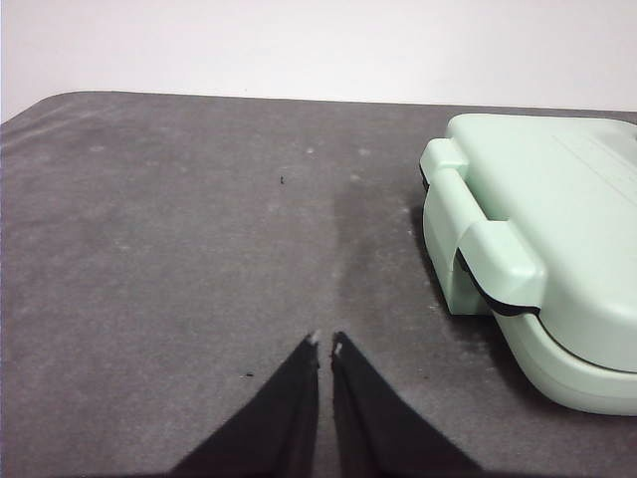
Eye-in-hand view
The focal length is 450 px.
Based on this photo, what's the distance between the spot at (395, 222) and the spot at (221, 366), in cm? A rough figure will do.
approximately 21 cm

Can you tell how far the spot at (236, 404) is from the camera, in cm? A rough figure will do.
approximately 24 cm

How far is it from the spot at (20, 336) over to the spot at (233, 54), in cm? A rough figure will do.
approximately 50 cm

